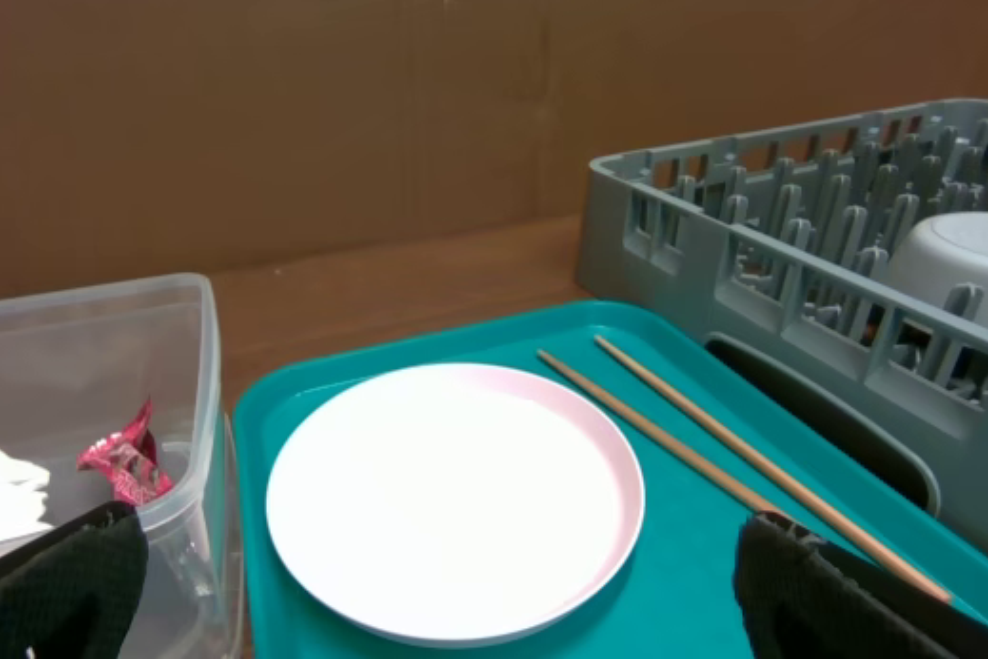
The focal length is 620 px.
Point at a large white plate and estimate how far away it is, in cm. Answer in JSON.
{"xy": [455, 486], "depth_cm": 32.5}
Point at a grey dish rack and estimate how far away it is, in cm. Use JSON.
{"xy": [743, 229], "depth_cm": 37.4}
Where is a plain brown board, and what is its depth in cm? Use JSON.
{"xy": [105, 126], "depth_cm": 50.8}
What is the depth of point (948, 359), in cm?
27.7
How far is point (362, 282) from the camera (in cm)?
55.7
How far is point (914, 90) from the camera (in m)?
0.75
